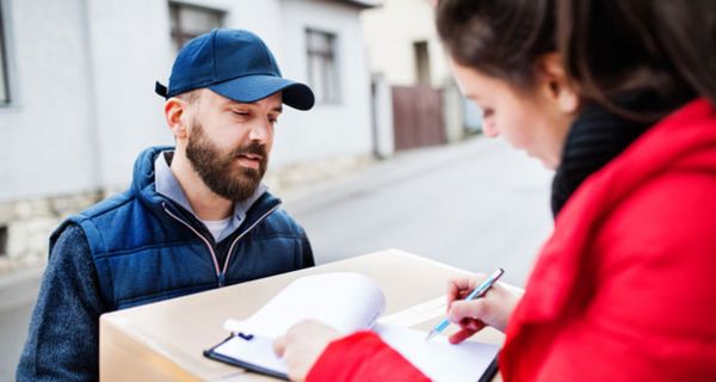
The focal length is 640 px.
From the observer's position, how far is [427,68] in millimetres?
18266

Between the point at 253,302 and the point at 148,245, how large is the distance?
43 cm

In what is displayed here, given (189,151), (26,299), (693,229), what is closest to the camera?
(693,229)

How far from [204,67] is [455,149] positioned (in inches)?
477

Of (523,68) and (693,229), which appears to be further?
(523,68)

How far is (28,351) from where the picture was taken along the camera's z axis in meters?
1.16

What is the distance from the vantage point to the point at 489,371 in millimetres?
770

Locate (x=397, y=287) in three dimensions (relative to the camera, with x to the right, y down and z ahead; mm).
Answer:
(68, 165, 1095)

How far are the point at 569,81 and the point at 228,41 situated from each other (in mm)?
970

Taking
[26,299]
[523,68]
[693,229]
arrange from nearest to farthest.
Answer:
[693,229] < [523,68] < [26,299]

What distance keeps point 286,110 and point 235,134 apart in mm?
6903

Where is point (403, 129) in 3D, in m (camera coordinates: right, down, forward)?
(0.92, -1.24, 12.86)

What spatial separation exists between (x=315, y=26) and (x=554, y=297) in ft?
29.0

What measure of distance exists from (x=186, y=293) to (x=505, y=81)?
898 millimetres

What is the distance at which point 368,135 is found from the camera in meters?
10.6

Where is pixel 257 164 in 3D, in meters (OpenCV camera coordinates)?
(-0.23, -0.06, 1.44)

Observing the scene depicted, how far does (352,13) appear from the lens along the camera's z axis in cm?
989

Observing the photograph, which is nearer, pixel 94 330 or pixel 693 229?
pixel 693 229

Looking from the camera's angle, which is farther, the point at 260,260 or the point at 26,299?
the point at 26,299

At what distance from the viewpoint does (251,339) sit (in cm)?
81

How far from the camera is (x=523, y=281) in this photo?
3.94 meters

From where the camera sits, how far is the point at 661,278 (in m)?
0.48

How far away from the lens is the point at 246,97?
1344 millimetres
